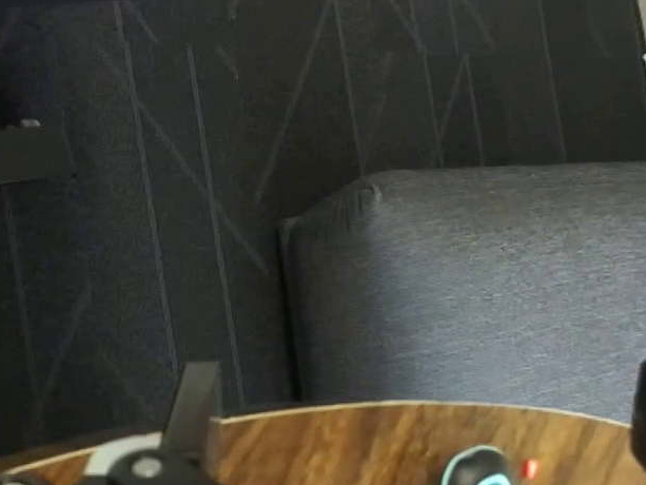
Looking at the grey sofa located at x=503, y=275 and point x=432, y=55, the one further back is point x=432, y=55.
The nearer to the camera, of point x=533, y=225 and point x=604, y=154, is point x=533, y=225.
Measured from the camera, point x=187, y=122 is 125.9 centimeters away.
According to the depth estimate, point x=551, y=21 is 167.5 centimeters from the camera.
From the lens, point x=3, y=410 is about 107.7 centimeters away.
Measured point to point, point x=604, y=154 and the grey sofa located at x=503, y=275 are 76.3 centimeters apart.
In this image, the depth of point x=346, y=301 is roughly 111.2 centimeters.
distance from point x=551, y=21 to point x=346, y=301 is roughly 90.0 centimeters
